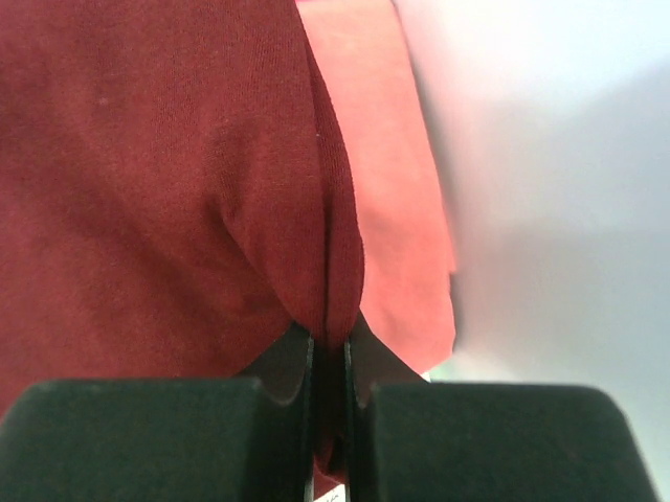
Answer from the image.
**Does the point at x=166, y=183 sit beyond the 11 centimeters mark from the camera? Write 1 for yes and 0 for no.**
1

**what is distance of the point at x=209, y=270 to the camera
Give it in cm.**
Around 15.8 centimeters.

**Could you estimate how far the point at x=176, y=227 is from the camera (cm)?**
Around 15.2 centimeters.

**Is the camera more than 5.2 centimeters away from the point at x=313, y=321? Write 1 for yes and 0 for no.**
1

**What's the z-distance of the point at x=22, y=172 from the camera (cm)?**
Around 16.4 centimeters.

